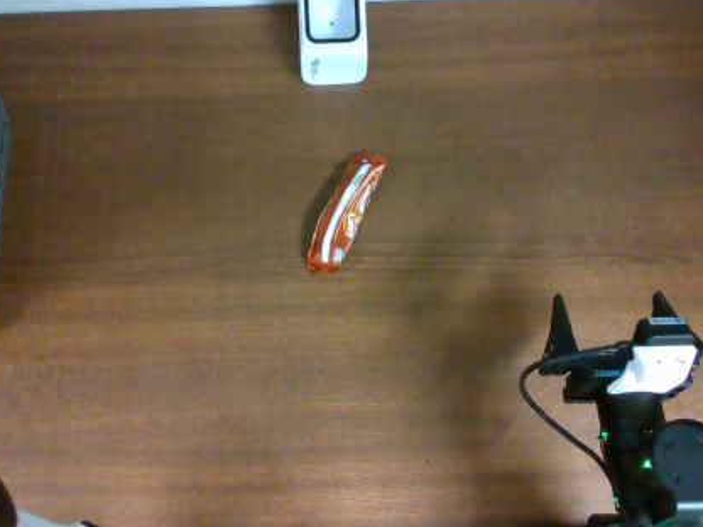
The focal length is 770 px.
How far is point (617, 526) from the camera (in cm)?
65.1
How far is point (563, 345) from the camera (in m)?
0.714
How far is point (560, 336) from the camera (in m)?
0.722
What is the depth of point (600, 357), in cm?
70.7
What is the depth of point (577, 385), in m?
0.710
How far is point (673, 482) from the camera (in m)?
0.590
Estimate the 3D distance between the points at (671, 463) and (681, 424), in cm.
3.4
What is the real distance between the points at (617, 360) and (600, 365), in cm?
1.7
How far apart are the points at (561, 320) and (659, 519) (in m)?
0.195
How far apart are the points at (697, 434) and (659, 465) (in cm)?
4.2
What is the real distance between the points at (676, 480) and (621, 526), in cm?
8.6
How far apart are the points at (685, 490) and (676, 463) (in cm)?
2.0
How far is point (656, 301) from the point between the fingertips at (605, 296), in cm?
4.8
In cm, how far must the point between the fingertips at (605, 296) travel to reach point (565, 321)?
6.7
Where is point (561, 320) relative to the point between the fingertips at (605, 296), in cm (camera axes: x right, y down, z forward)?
-5.5, 2.0, -3.5
